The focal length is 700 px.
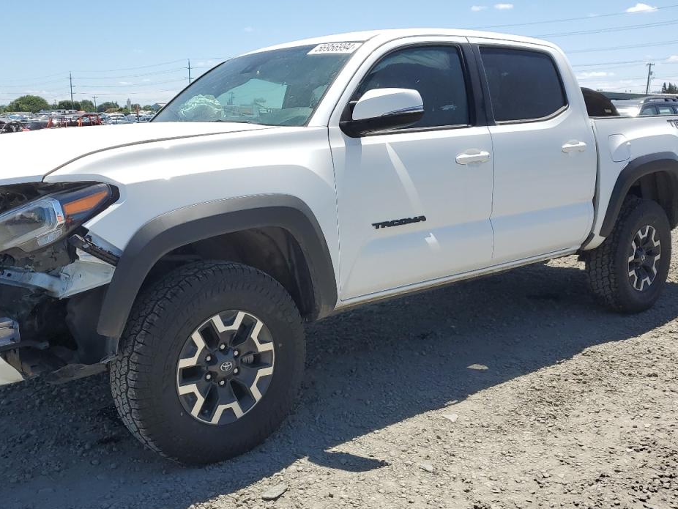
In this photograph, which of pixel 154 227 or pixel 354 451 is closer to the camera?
pixel 154 227

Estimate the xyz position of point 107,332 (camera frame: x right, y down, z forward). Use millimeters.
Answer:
(-896, 303, 2662)

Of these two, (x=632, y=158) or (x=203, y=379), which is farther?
(x=632, y=158)

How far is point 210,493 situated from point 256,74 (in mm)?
2374

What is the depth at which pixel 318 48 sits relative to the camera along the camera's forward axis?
395cm

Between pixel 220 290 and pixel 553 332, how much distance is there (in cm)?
290

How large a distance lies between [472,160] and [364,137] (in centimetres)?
75

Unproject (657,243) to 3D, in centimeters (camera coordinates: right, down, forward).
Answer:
(242, -8, 538)

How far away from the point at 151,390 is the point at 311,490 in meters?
0.79

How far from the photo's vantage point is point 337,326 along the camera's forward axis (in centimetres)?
509

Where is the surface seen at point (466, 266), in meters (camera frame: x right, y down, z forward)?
(0.73, 0.07, 4.05)

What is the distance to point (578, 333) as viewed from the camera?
4949mm

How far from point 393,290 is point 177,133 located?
1387mm

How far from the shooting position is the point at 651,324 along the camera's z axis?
5.17 m

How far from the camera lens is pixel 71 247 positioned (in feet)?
8.65

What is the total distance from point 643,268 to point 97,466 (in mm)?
4176

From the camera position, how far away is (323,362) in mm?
4380

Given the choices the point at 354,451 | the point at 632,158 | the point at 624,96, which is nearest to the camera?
the point at 354,451

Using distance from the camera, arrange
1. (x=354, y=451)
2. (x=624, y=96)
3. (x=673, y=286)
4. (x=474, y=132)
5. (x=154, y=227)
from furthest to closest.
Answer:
(x=624, y=96) → (x=673, y=286) → (x=474, y=132) → (x=354, y=451) → (x=154, y=227)

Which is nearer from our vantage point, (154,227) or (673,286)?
(154,227)

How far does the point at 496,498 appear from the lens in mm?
2869

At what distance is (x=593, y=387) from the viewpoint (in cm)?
401

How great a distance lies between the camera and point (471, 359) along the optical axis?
175 inches
